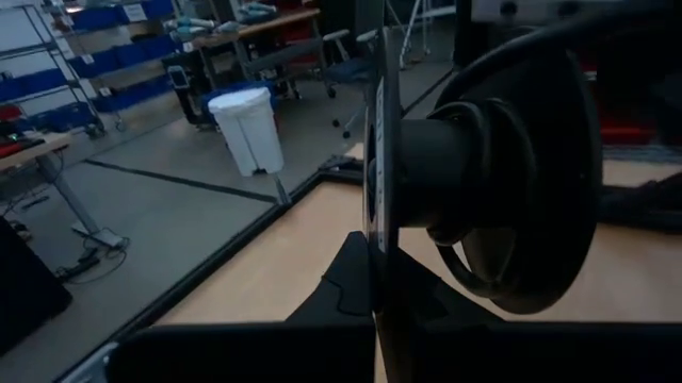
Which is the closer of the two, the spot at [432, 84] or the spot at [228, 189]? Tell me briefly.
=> The spot at [228, 189] is in front.
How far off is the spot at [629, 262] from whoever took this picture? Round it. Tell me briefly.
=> 0.4 m or so.
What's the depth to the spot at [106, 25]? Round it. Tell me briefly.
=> Roughly 4.5 m.
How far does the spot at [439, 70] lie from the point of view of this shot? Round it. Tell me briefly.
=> About 4.1 m.
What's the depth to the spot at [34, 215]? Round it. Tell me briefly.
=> I'd estimate 2.9 m.
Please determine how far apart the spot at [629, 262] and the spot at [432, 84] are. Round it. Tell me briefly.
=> Just about 3.6 m.
